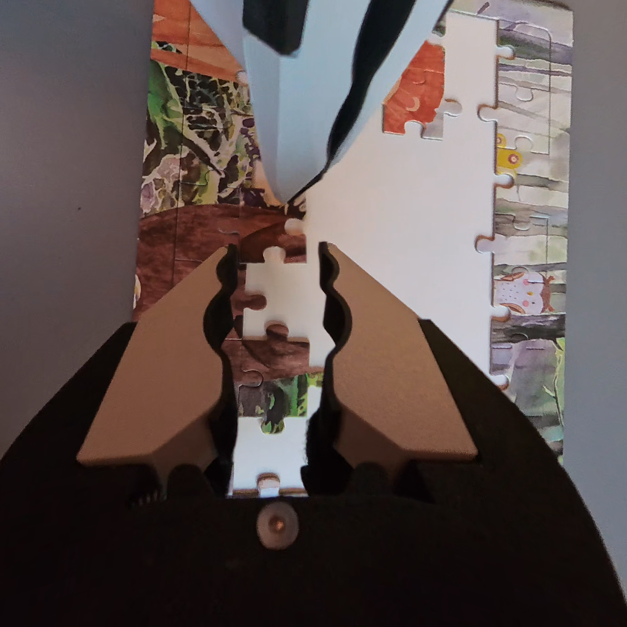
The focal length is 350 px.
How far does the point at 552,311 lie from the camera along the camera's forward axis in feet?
0.654

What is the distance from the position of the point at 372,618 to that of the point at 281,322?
12.4 centimetres

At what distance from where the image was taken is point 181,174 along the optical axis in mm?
147

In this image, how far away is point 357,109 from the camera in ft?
0.323

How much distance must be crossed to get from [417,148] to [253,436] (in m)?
0.159

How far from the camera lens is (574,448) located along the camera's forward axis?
208mm

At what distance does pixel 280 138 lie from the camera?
0.299ft

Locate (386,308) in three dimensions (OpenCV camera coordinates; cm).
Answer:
(2.0, -0.2, 10.1)

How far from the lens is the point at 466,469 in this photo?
67 mm

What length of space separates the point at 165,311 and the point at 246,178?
8.7cm

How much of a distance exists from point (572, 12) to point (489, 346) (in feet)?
0.616

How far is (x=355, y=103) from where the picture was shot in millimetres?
98

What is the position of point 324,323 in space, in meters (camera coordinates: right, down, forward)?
(0.003, 0.002, 0.116)

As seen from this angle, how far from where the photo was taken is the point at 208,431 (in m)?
0.071

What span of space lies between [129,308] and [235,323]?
0.151 ft

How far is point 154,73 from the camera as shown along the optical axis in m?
0.141

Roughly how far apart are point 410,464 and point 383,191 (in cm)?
13.6

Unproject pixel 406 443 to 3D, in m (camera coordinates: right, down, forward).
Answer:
(0.017, 0.023, 0.069)
